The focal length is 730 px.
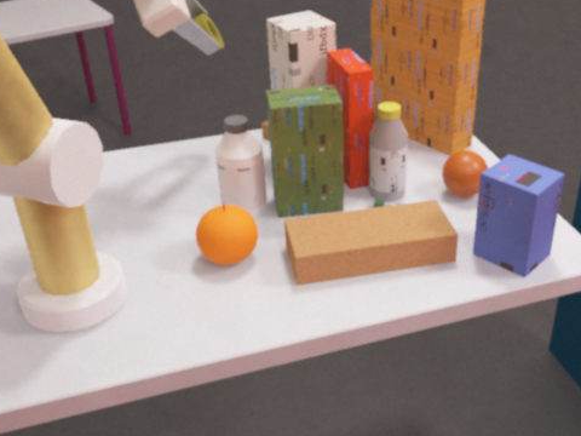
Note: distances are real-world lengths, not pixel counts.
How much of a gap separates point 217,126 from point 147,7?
2.026 meters

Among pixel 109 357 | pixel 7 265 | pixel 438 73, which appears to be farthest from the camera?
pixel 438 73

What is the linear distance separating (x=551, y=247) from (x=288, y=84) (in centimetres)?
43.5

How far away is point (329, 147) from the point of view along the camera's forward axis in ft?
3.153

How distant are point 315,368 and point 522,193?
1.059 m

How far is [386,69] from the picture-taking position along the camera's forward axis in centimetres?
117.3

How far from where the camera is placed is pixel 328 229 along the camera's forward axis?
2.969 ft

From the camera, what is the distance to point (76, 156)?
762 mm

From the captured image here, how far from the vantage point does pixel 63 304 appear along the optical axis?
2.699 feet

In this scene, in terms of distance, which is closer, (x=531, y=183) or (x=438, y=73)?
(x=531, y=183)

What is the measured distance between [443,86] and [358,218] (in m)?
0.301

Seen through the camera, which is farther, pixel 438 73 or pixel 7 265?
pixel 438 73

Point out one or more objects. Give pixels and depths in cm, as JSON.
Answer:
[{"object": "bottle", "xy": [387, 155], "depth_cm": 99.3}, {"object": "box", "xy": [517, 214], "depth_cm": 83.6}]

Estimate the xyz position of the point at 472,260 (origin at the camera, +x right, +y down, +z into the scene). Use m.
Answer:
(0.229, 0.054, 0.903)

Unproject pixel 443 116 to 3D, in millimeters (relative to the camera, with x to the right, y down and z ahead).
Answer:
(237, -157, 1117)

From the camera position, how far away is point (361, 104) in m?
0.998

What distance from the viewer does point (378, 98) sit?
1.215 meters

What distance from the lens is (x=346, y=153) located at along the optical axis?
1.045 m
